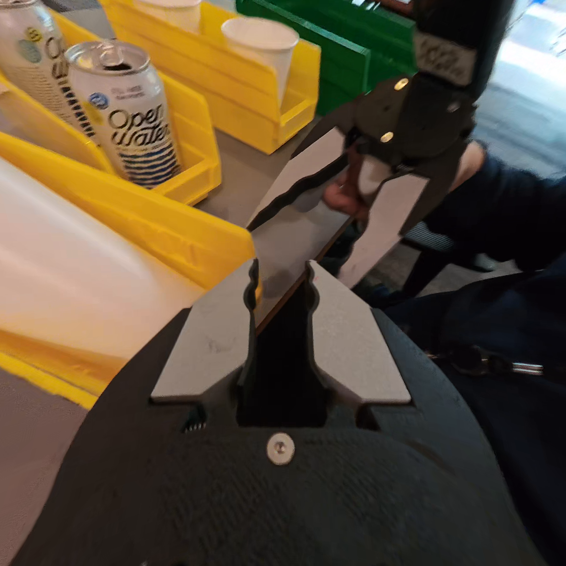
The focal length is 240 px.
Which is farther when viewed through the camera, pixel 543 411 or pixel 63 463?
pixel 543 411

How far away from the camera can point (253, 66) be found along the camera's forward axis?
264 mm

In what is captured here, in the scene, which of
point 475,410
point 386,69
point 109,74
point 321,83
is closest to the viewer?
point 109,74

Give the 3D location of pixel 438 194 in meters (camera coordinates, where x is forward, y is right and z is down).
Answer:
(0.151, 0.099, -0.056)

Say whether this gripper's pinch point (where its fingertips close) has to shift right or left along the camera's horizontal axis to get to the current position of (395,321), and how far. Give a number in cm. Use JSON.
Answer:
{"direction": "right", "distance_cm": 15.7}

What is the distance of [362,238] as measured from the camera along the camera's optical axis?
0.521 feet

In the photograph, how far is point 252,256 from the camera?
15.0 cm

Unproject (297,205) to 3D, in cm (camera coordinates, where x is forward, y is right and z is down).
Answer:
(21.9, 1.3, -7.1)

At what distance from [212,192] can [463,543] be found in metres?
0.324

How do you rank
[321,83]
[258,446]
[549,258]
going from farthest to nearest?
[321,83]
[549,258]
[258,446]

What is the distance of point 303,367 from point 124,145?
0.319 meters

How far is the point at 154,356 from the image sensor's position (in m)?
0.074

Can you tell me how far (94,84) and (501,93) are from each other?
4.221 meters

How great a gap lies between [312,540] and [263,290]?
0.671 ft

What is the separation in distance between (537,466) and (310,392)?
8.29 inches

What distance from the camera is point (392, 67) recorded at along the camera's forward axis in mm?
465

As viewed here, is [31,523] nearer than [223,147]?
Yes

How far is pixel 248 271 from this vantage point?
117mm

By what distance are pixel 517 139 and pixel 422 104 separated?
3.171 metres

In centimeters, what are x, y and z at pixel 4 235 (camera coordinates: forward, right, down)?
(10.8, -12.7, -2.2)

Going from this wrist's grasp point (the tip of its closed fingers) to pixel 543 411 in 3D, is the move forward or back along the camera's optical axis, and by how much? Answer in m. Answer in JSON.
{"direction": "forward", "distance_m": 0.022}

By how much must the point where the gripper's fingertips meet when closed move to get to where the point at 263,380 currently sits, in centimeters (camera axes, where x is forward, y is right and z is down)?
(17.2, -2.6, 14.7)

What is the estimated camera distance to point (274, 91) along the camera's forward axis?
0.272 meters

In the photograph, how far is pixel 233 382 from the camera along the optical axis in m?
0.068

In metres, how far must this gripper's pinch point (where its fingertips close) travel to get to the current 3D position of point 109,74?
0.180

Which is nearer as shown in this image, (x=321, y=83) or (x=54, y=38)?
(x=54, y=38)

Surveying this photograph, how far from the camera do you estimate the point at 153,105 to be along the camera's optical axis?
0.191 metres
